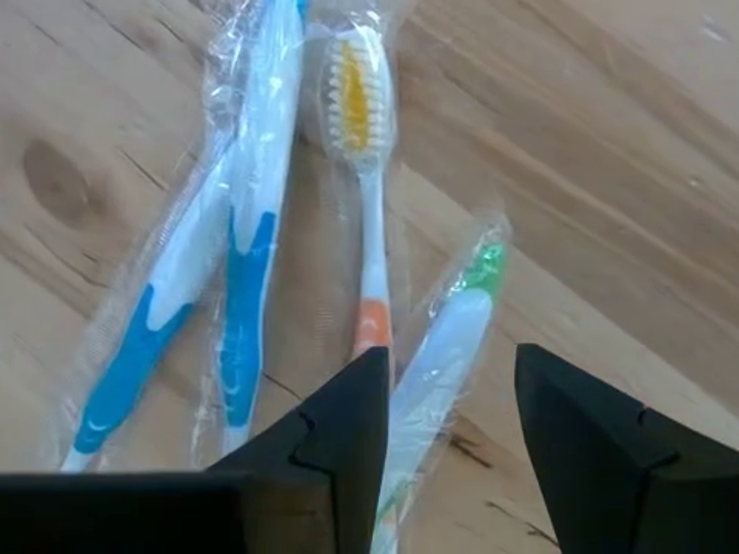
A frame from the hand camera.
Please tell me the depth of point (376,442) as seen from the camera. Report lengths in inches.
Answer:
3.4 inches
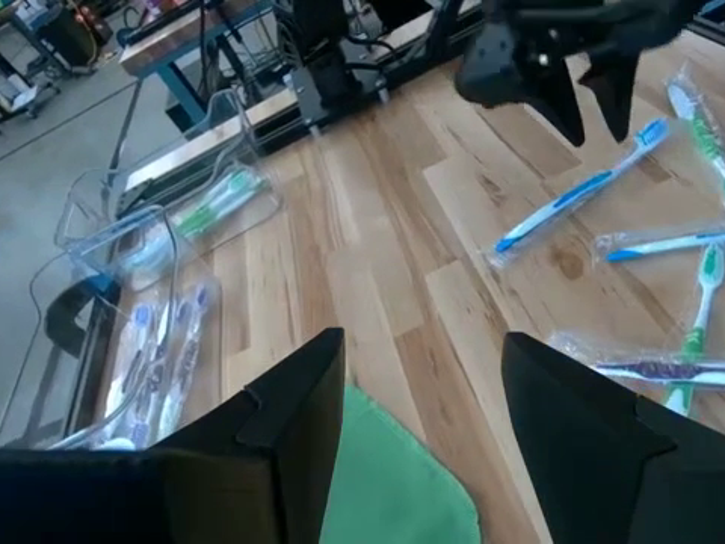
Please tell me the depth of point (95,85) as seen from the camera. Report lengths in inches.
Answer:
191.0 inches
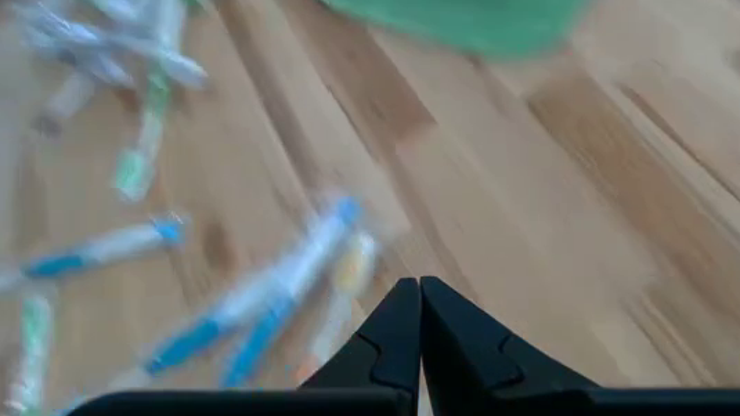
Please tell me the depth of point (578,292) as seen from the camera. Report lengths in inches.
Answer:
7.9 inches
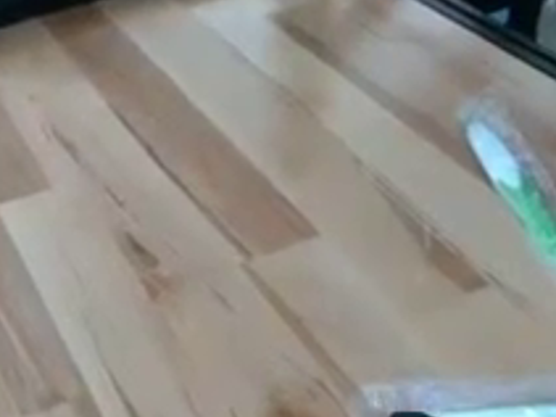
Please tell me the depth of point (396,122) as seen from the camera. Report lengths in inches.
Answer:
19.4 inches
